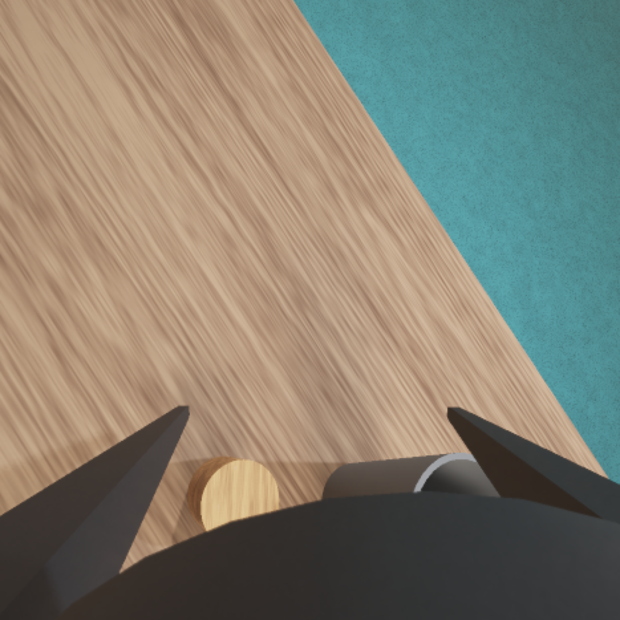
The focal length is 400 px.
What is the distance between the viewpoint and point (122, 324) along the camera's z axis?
24.3 cm

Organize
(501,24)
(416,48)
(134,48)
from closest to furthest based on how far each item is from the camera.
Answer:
(134,48), (416,48), (501,24)

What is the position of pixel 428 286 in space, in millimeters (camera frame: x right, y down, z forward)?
(105, -21, 363)

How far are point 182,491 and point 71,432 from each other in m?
0.071

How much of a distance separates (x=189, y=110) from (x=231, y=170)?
5.7 cm

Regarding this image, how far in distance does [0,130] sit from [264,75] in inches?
8.24

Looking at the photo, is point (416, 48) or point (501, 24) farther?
point (501, 24)

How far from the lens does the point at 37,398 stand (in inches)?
8.38

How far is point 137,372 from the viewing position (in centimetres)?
23.9

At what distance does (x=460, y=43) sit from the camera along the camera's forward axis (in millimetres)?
1723

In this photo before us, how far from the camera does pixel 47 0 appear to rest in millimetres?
280

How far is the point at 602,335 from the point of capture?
1568 millimetres

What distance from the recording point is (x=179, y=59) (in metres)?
0.316

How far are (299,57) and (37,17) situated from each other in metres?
0.209

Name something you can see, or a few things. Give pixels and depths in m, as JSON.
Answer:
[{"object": "cylinder", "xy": [230, 491], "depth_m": 0.203}]

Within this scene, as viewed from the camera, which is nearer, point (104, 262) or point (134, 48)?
point (104, 262)

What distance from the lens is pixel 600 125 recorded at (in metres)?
2.059

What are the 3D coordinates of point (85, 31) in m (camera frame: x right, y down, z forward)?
(-0.164, -0.204, 0.287)
